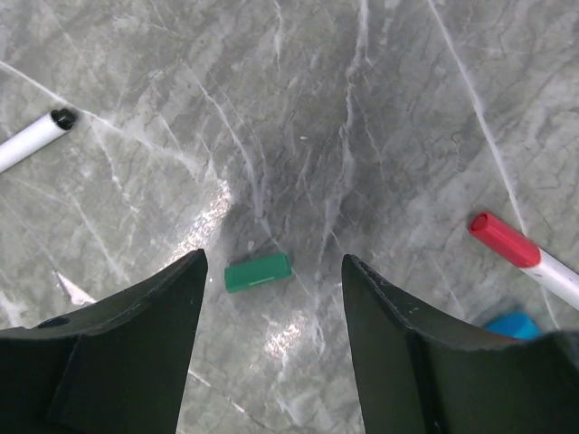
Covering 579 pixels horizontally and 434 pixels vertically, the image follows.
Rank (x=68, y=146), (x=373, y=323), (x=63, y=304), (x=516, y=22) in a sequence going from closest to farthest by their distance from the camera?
(x=373, y=323)
(x=516, y=22)
(x=68, y=146)
(x=63, y=304)

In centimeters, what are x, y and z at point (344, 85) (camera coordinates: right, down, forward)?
(2.4, -5.7, 15.1)

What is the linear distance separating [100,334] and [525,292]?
0.183 metres

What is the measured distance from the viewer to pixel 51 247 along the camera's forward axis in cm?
17.7

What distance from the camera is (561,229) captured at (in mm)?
161

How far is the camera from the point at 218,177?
16.4cm

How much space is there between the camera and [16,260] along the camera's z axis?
0.591 feet

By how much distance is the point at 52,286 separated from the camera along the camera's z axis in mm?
183

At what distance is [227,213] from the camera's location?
6.61 inches

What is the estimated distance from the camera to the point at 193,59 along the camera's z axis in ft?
0.499

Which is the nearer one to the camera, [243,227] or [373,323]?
[373,323]

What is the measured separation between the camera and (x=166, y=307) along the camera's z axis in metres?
0.102

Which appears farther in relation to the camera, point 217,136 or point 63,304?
point 63,304

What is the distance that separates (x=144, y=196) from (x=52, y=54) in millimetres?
73

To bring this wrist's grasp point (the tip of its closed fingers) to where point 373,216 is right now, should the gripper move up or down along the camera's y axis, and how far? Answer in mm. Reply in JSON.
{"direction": "up", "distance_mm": 19}

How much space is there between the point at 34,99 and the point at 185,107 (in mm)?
70

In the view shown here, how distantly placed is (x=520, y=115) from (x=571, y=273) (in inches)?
2.97

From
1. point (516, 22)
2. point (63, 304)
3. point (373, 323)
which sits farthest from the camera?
point (63, 304)

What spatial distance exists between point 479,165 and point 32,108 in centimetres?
20.4

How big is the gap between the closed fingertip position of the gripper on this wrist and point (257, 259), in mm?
25

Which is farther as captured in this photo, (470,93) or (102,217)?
(102,217)

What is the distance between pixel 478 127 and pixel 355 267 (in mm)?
86

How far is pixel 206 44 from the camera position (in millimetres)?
150

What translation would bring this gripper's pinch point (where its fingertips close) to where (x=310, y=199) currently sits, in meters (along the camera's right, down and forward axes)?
(0.016, -0.027, 0.015)

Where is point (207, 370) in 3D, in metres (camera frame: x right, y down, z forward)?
(-0.043, 0.081, 0.190)

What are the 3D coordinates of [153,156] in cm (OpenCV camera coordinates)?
(-6.2, -2.9, 16.3)

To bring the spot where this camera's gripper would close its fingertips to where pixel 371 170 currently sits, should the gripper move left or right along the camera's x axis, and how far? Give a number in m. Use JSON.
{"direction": "right", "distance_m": 0.043}
